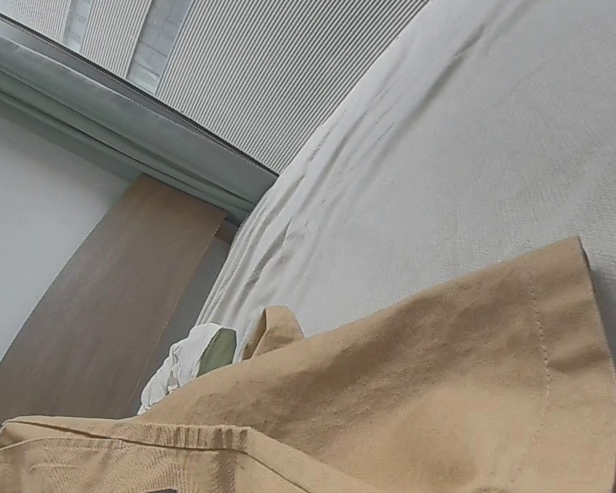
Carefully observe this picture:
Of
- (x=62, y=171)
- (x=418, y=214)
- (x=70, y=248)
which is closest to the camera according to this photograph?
(x=418, y=214)

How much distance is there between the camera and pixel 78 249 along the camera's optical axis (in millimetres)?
1172

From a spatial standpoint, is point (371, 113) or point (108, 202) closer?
point (371, 113)

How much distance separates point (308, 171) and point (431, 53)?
44.2 centimetres

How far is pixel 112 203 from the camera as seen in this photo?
1.426 m

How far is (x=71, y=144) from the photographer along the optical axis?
4.660ft

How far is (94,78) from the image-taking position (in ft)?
4.396

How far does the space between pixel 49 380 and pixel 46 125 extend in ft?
3.426

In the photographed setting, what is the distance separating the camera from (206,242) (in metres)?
1.439

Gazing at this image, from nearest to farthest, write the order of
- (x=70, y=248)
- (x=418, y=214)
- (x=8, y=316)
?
(x=418, y=214), (x=8, y=316), (x=70, y=248)

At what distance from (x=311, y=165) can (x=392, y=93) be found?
0.380m

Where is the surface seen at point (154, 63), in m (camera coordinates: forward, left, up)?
(1.362, 0.597, 0.718)

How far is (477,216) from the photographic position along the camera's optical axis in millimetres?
203

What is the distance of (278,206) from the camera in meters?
0.927

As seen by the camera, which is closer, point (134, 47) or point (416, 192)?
point (416, 192)

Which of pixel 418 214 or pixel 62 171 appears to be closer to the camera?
pixel 418 214

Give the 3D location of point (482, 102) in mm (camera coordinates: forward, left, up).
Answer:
(277, -137, 120)

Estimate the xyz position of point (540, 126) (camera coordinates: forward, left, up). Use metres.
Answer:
(0.193, -0.135, 0.076)

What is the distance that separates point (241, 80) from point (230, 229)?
0.583m

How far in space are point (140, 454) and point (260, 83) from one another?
53.23 inches

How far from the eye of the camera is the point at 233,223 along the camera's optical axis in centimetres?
158.3

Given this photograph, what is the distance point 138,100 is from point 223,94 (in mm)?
326

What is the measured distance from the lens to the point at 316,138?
113.7cm
